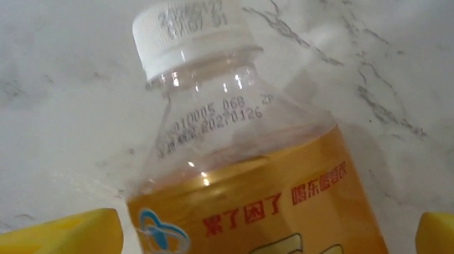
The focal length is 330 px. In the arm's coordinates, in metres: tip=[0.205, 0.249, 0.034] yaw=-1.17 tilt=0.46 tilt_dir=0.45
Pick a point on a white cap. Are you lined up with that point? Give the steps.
White cap: pixel (188, 36)
Where the gripper would land: (271, 203)
Offset right in the image ≈ -0.030 m
Offset up in the image ≈ 0.059 m
Image right, in the arm's axes = (cos(yaw), sin(yaw)) = (cos(-1.17), sin(-1.17)) = (0.390, -0.921)
Image up, in the arm's axes = (-sin(yaw), cos(yaw)) = (0.921, 0.390)
Move = offset right * image right + offset up * image up = -0.030 * (0.390, -0.921) + 0.059 * (0.921, 0.390) = (0.043, 0.051) m
Goal = tip + move = (0.205, 0.249) + (0.043, 0.051) = (0.248, 0.300) m
Distance to move = sqrt(0.043^2 + 0.051^2) = 0.067 m
Lined up (within 0.02 m)? 0.067 >= 0.02, so no
